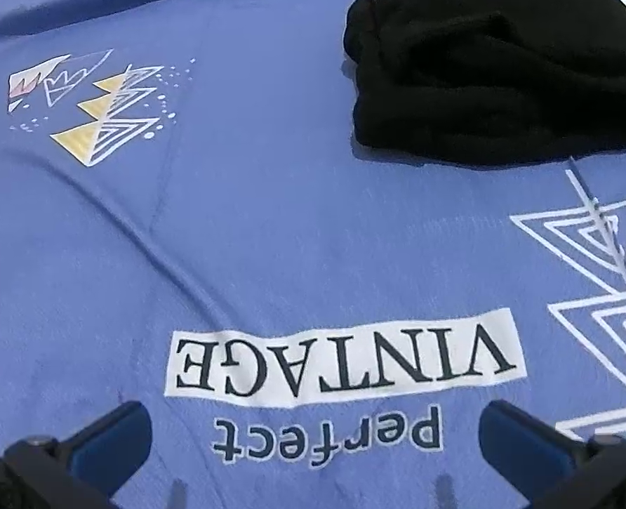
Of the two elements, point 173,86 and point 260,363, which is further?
point 173,86

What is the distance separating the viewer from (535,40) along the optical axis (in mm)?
262

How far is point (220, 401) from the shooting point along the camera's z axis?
0.225 m

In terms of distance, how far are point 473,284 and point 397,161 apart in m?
0.099

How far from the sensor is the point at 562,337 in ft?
0.722

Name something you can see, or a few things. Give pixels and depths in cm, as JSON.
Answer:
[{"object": "blue printed bedsheet", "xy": [239, 196], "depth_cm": 30.5}]

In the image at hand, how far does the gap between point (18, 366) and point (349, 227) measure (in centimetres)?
19.8

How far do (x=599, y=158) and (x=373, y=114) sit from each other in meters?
0.144

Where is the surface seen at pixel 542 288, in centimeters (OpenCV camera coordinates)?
(11.2, 1.6, 23.9)

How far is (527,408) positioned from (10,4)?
724 mm

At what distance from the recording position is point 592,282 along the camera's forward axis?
235 millimetres

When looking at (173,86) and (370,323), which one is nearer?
(370,323)

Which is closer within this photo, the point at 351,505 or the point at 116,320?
the point at 351,505

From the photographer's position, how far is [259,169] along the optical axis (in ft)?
1.044

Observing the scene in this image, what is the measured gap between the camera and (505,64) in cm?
26.5

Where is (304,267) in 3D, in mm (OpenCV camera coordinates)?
(-4, 7, 267)

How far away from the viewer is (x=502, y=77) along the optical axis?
271 mm

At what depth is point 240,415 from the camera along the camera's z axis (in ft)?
0.726
